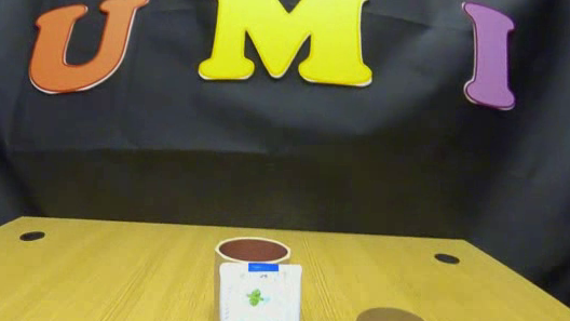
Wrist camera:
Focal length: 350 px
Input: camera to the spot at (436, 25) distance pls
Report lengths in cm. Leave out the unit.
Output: 66.1
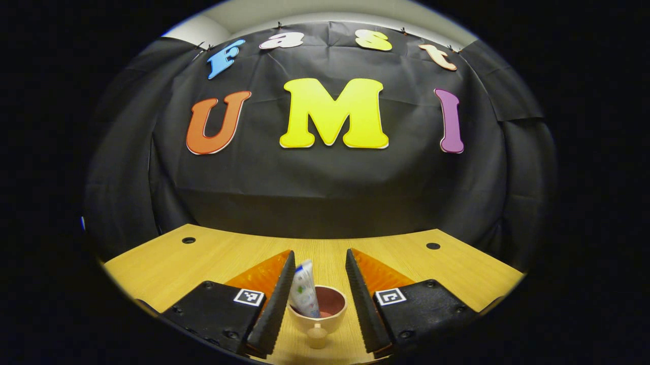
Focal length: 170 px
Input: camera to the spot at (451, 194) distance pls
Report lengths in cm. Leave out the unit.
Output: 48.8
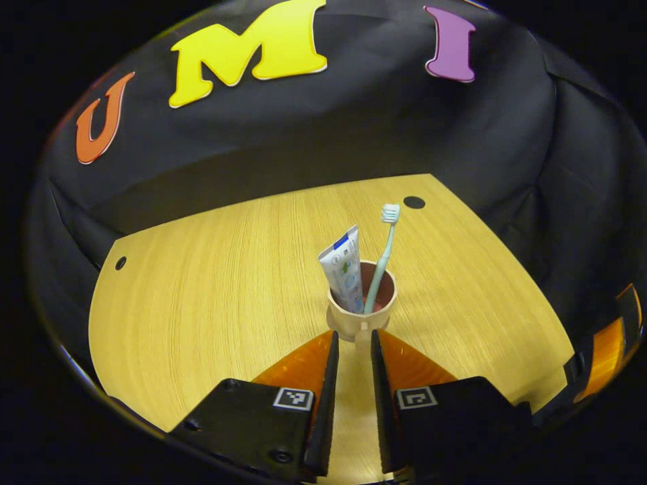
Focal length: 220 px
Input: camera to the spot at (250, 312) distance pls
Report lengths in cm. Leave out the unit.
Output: 25.0
